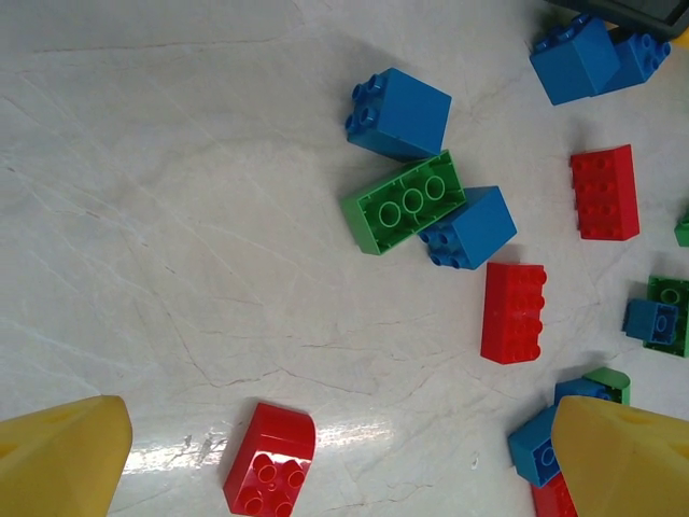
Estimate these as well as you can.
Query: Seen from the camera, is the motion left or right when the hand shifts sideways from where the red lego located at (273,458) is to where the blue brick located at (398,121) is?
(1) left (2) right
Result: (2) right
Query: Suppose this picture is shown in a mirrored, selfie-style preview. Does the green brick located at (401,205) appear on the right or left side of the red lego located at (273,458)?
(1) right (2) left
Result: (2) left
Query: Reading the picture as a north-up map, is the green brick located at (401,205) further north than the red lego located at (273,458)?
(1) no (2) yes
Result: (2) yes
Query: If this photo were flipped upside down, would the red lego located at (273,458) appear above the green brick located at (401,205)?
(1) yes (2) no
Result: (1) yes
